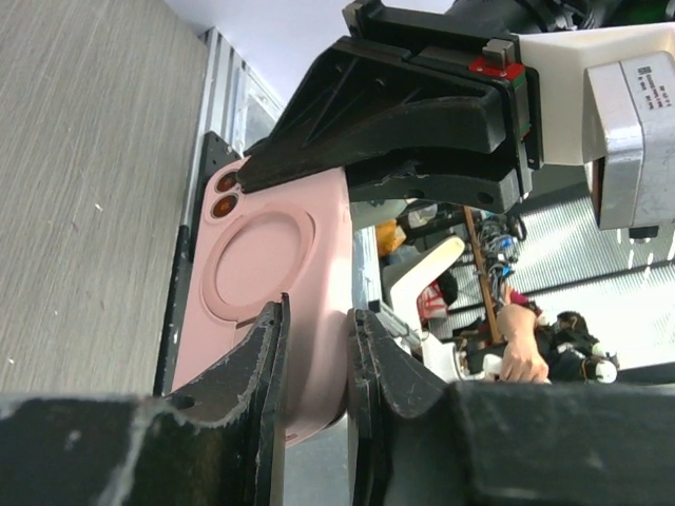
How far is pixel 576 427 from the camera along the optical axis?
0.108 ft

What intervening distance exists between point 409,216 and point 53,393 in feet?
11.041

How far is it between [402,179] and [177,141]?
42.3 centimetres

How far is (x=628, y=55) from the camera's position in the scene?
147 mm

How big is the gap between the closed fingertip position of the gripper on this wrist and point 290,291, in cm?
1.7

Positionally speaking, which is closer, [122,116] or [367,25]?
[367,25]

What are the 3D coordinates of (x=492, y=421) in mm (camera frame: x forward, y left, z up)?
(40, -14, -15)

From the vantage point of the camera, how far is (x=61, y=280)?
14.51 inches

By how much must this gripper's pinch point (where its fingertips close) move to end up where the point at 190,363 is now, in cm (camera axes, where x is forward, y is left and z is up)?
(3.2, 5.3, -2.5)

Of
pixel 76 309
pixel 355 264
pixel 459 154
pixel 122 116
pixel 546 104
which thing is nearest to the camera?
pixel 546 104

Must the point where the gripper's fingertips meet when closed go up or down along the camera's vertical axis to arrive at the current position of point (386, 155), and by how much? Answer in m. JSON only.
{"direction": "up", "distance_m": 0.064}

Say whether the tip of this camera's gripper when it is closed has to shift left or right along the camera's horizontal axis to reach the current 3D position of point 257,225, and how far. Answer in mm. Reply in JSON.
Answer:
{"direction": "left", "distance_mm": 30}

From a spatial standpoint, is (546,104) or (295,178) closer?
(546,104)

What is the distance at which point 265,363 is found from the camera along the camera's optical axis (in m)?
0.099

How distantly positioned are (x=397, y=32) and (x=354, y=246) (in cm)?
78.8

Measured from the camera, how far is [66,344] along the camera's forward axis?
357 millimetres

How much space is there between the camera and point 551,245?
3.984 meters

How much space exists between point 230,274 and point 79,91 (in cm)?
35.6

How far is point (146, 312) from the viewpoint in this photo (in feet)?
1.437

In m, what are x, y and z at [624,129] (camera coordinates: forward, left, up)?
(0.132, -0.083, 0.036)

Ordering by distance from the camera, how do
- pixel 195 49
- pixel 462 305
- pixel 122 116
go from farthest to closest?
pixel 462 305, pixel 195 49, pixel 122 116

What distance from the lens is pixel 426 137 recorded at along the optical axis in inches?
7.14

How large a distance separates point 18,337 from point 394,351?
0.337m

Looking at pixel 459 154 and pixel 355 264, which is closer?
pixel 459 154

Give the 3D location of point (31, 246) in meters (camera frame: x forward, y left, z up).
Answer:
(0.352, 0.242, 0.005)

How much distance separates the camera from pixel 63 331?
0.358m

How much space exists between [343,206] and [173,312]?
1.113 ft
